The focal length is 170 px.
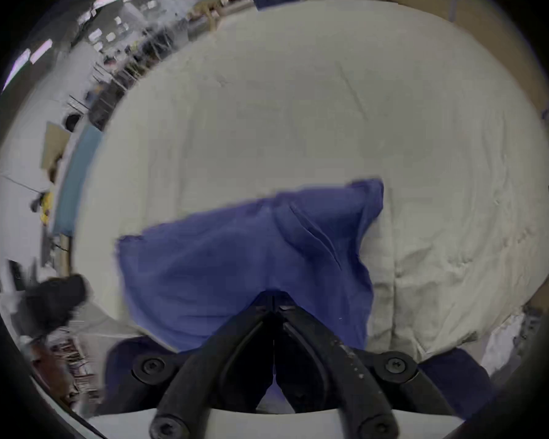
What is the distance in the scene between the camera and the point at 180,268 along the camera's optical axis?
5.56 inches

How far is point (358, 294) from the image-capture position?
11.6cm

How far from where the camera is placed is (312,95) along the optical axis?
0.173 meters

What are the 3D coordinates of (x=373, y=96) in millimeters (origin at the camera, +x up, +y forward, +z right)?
(146, 150, 117)

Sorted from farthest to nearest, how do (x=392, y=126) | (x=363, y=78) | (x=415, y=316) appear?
(x=363, y=78) > (x=392, y=126) > (x=415, y=316)

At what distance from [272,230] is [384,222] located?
0.304 ft

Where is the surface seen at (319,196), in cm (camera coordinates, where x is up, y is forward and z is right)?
(1.8, 13.5, 3.6)

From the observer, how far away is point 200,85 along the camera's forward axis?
0.255 m

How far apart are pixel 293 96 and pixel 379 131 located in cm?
11.3

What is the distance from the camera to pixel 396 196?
126mm

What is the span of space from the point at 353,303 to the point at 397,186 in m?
0.106

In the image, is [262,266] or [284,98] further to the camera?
[284,98]

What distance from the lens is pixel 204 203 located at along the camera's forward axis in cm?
17.9

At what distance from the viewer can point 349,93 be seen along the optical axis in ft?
0.523

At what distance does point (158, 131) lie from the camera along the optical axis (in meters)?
0.254

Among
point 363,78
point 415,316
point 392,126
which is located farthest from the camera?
point 363,78

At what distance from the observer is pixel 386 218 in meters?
0.125

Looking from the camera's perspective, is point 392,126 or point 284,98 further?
point 284,98

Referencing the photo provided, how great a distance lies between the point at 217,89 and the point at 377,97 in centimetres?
24.3

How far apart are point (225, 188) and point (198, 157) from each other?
7.0cm

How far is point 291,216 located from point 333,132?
0.099 meters

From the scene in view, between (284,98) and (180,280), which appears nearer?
(180,280)

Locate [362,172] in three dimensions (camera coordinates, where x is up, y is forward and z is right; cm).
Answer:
(4.2, 13.9, 7.9)
